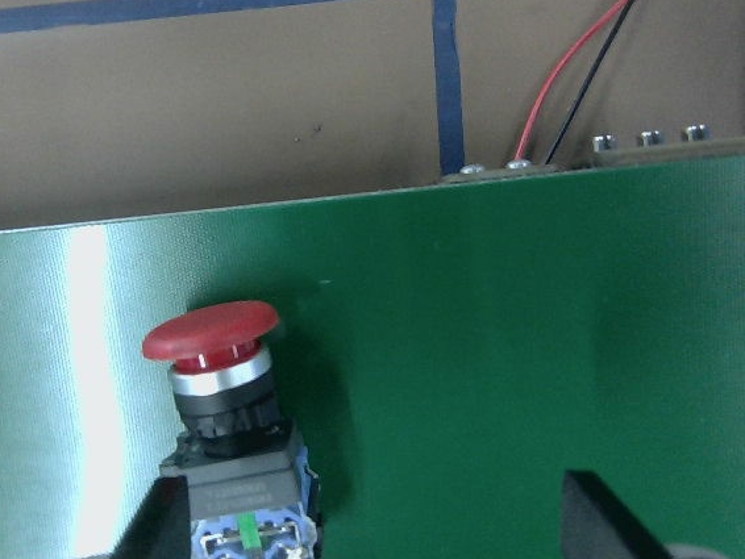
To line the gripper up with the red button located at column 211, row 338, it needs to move 0.04 meters left.
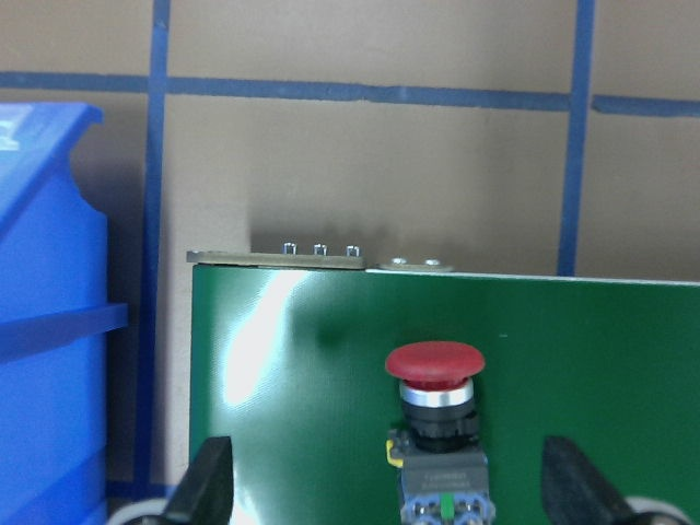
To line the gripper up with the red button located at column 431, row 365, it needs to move 0.02 meters right.
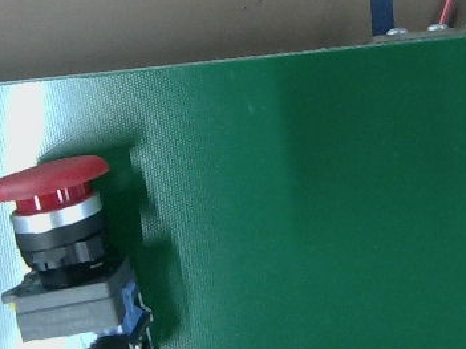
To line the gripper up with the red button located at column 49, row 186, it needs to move 0.09 meters left.
